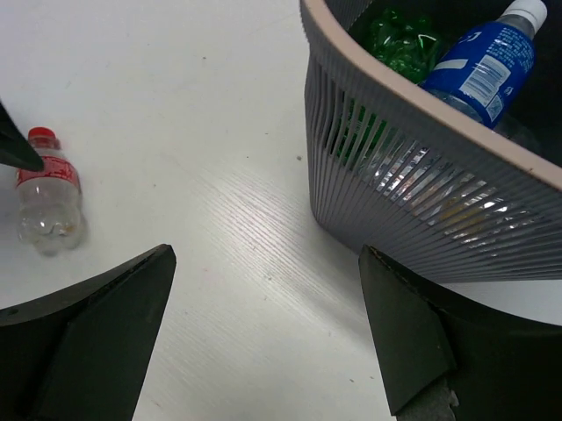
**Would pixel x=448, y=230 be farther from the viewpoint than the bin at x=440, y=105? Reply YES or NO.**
YES.

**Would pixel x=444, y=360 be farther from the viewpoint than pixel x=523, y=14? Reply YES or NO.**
NO.

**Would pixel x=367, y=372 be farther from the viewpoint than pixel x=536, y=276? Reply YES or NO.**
YES.

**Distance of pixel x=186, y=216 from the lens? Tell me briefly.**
About 16.7 inches from the camera.

